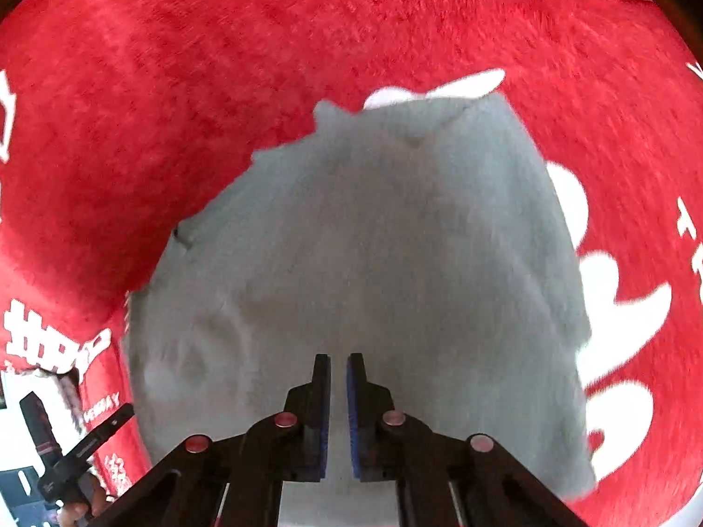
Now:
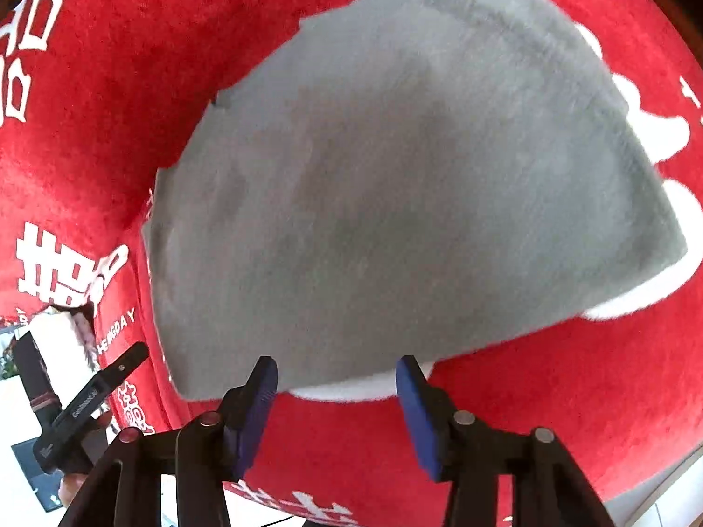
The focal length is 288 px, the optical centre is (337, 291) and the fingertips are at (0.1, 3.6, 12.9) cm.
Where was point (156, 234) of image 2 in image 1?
[133, 355]
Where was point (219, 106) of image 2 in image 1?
[181, 241]
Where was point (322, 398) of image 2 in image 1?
out of view
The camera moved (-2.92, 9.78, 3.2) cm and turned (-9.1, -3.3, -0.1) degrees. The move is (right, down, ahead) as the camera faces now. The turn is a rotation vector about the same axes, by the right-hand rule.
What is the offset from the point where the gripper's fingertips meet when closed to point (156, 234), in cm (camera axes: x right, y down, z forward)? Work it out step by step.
Match in image 1: (133, 355)
Lens distortion: too large to triangulate
Depth by eye ~ 24.6 cm
Right of the camera ~ -18.4 cm
Down from the camera ~ -5.8 cm
Offset = (right, down, depth) - fingertips = (-18.4, -5.8, 24.6) - (0.1, 3.6, 12.9) = (-18.5, -9.4, 11.7) cm
Between the fingers? no
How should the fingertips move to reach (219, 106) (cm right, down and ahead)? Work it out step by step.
Match in image 1: (181, 241)
Lens distortion: too large to triangulate
Depth by eye ~ 21.8 cm
Right of the camera ~ -11.3 cm
Down from the camera ~ -17.9 cm
Offset = (right, down, depth) - fingertips = (-11.3, -17.9, 21.8) - (0.1, 3.6, 12.9) = (-11.4, -21.5, 8.9) cm
Between the fingers? no
